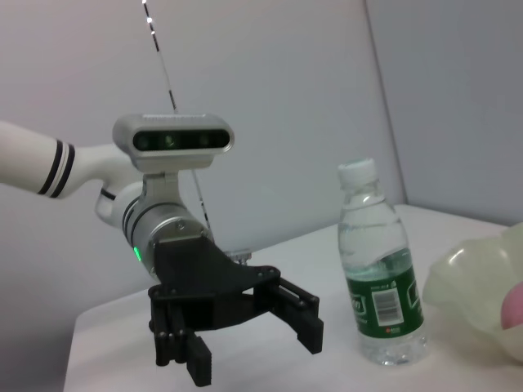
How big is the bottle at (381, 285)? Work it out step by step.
True size ≈ 17.8 cm
Edges: (354, 162), (399, 364)
Size in the image = √((399 − 354)² + (364 − 162)²) = 207 px
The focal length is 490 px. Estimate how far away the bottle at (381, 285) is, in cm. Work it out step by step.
Distance from the camera = focal length × true size ÷ size in the image = 490 × 17.8 ÷ 207 = 42.1 cm
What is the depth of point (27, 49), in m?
0.741
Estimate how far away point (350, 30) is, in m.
0.873
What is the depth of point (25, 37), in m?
0.738
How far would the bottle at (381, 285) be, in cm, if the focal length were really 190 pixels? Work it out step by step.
Distance from the camera = focal length × true size ÷ size in the image = 190 × 17.8 ÷ 207 = 16.3 cm
